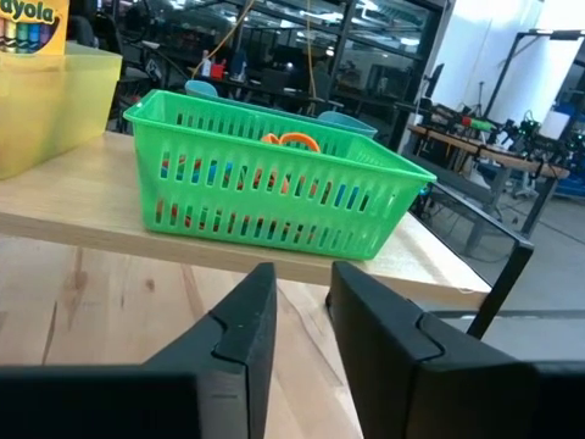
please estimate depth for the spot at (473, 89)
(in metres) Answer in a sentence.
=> Seen from the camera, the spot at (473, 89) lies at a depth of 3.987 metres.
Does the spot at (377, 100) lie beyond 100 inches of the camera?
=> yes
